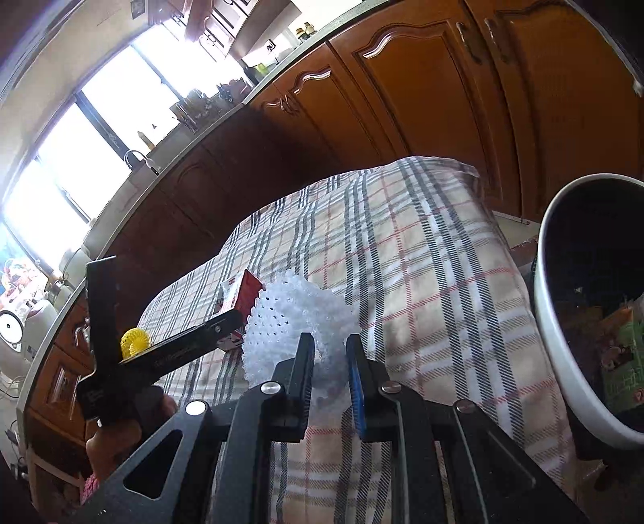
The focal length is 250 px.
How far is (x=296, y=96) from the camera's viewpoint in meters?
0.86

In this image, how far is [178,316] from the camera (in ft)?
1.32

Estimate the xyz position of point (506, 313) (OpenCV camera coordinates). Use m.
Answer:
(0.101, 0.021, 0.112)

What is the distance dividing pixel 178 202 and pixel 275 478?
4.906 ft

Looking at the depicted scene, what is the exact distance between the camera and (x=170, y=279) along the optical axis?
134.0cm

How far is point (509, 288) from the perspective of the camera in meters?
0.12

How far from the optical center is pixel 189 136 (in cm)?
140.2

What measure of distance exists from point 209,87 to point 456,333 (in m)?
2.08

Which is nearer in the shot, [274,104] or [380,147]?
[380,147]

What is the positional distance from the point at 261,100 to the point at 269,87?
6.46 inches

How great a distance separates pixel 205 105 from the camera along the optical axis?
1.31m

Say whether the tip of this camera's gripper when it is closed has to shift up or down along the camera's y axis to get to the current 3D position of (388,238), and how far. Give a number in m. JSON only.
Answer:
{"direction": "up", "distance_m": 0.071}

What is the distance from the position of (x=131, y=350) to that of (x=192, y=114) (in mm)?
1710

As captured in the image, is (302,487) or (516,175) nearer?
(302,487)

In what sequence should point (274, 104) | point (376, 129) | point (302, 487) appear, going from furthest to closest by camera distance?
point (274, 104) → point (376, 129) → point (302, 487)

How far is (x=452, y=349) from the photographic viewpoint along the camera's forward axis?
0.421 feet

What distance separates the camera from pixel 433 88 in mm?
466

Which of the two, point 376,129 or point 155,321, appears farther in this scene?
point 376,129

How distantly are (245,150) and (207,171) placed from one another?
261 millimetres

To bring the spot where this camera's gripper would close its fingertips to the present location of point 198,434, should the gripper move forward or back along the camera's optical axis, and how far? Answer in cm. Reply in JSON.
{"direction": "back", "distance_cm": 7.6}

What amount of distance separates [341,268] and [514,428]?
0.625ft

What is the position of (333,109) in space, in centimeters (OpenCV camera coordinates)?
(2.2, -65.1, 80.6)

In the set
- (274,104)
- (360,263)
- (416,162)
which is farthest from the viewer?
(274,104)

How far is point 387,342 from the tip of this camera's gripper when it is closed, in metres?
0.05

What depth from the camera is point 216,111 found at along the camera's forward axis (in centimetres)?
137.6

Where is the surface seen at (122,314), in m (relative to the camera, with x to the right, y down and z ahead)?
(-1.362, 0.248, 1.224)

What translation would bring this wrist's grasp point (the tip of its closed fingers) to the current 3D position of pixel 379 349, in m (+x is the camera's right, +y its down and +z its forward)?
(0.034, 0.013, 0.031)
